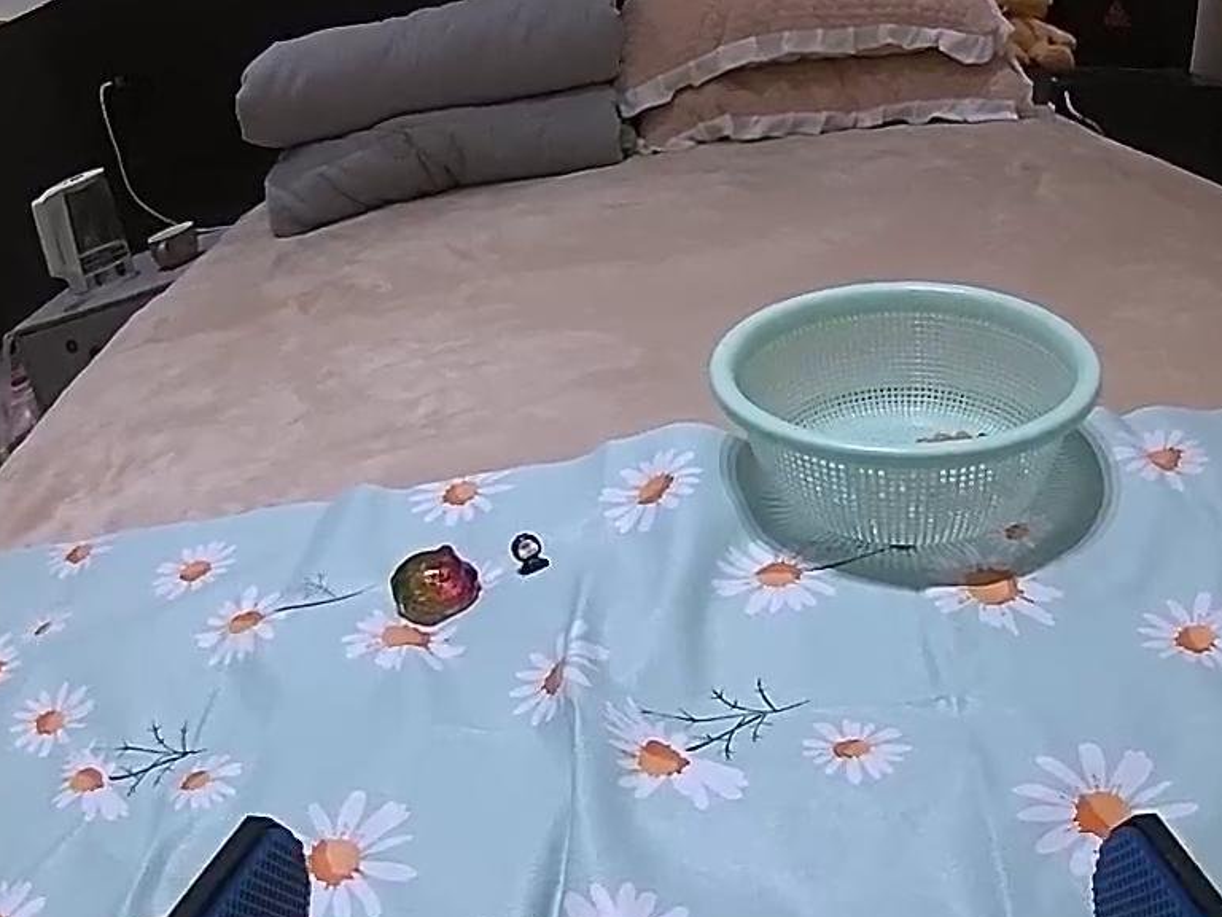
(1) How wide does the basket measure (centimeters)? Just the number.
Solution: 17.4
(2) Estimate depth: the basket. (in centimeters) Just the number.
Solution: 59.7
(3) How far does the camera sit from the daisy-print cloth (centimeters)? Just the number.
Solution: 33.9
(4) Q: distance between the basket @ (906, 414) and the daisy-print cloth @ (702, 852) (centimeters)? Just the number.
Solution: 34.7
